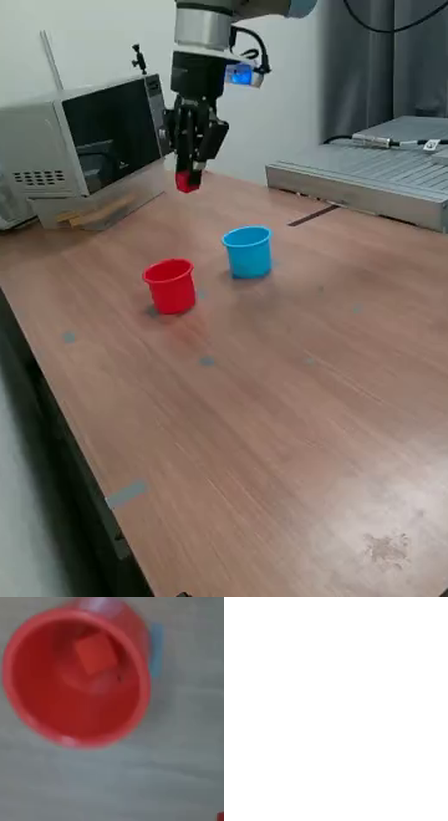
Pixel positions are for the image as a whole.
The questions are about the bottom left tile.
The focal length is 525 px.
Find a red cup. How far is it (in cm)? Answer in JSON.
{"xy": [73, 676], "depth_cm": 40.2}
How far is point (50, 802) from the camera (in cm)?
46.5
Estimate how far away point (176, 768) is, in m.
0.43
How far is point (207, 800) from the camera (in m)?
0.44
